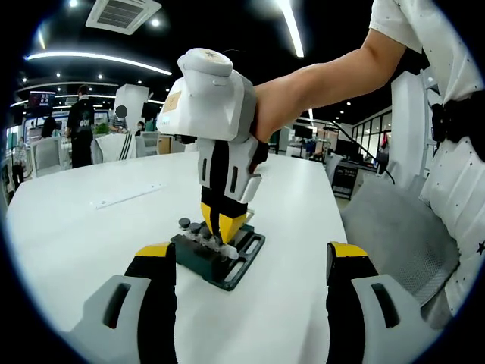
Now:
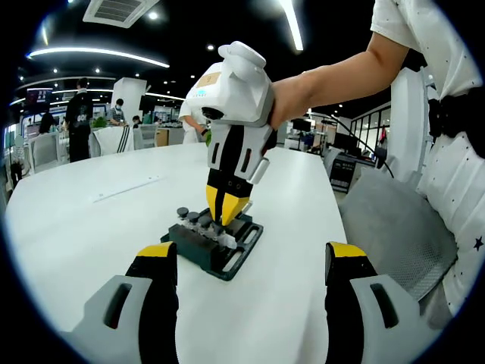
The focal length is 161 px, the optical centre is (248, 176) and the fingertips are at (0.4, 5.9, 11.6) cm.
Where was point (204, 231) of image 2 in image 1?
[206, 242]
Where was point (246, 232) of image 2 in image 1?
[248, 242]
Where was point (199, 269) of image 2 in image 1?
[201, 279]
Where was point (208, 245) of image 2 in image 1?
[210, 256]
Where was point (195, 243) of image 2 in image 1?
[197, 253]
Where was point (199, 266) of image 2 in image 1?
[201, 276]
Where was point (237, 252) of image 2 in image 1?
[239, 263]
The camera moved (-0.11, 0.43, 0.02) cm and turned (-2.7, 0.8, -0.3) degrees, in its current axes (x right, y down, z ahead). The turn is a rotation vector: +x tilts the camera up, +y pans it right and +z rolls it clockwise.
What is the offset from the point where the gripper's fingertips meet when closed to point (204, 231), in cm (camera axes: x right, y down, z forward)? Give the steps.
In image 1: (206, 242)
Lens distortion: small
Corrected for the turn = (206, 242) rotated by (2.7, -0.8, 0.3) degrees = (204, 233)
Shift in y = 233 - 231 = 2 px, too small to triangulate
Estimated depth ≈ 20.9 cm
Right of the camera ≈ -6.1 cm
Down from the camera ≈ 7.7 cm
From the fingertips = (right, down, depth) - fingertips = (-6.1, 7.7, 20.9) - (0.4, 5.9, 11.6) = (-6.5, 1.8, 9.3) cm
Would the fingertips close on that exact spot? no
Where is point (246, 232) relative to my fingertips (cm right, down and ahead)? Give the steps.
In image 1: (248, 242)
Lens distortion: small
Corrected for the turn = (248, 242) rotated by (2.7, -0.8, 0.3) degrees = (245, 233)
Shift in x = 245 - 246 = -1 px, too small to triangulate
Estimated depth ≈ 28.9 cm
Right of the camera ≈ -0.3 cm
Down from the camera ≈ 10.6 cm
From the fingertips = (right, down, depth) - fingertips = (-0.3, 10.6, 28.9) - (0.4, 5.9, 11.6) = (-0.7, 4.7, 17.3) cm
Would the fingertips close on that exact spot? no
